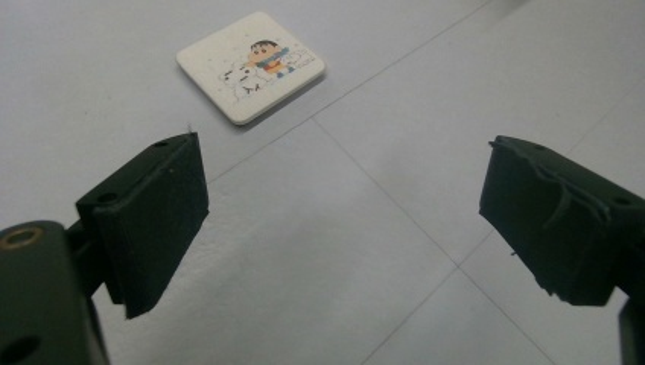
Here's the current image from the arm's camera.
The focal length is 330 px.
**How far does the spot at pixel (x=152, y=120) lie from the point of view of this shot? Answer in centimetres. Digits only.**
15.3

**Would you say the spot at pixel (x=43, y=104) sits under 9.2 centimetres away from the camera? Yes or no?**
No.

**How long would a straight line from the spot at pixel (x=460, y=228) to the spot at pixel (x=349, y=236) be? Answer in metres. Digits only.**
0.047

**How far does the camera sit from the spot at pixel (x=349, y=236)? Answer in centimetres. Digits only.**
13.3

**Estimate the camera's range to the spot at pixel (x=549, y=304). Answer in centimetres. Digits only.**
12.5

